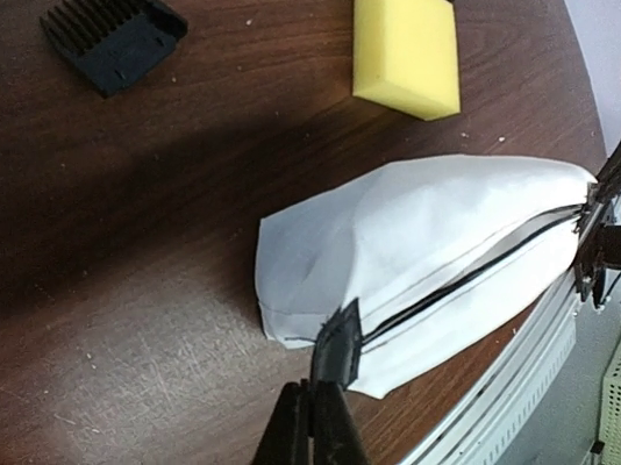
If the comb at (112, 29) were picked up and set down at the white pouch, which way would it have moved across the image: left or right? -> right
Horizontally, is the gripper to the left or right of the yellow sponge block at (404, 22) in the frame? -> left
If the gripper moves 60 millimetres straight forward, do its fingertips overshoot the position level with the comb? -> no
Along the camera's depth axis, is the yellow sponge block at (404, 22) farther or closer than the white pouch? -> farther
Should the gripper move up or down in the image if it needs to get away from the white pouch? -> down
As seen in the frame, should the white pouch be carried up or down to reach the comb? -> up
